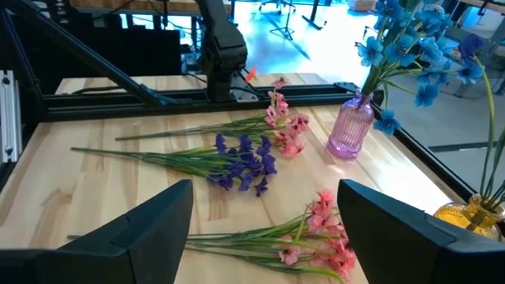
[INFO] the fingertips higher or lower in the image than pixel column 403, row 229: Higher
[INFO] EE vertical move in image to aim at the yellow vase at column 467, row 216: Down
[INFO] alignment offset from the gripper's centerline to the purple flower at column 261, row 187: 1.3 cm right, 15.8 cm down
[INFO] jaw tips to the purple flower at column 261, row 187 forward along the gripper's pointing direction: 28.7 cm
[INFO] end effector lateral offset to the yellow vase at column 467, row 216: 23.9 cm right
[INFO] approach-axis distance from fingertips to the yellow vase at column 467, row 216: 16.0 cm
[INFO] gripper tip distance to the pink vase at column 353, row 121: 41.9 cm
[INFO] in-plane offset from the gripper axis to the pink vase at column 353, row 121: 18.1 cm right, 7.0 cm down
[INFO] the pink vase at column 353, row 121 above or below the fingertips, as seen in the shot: Above
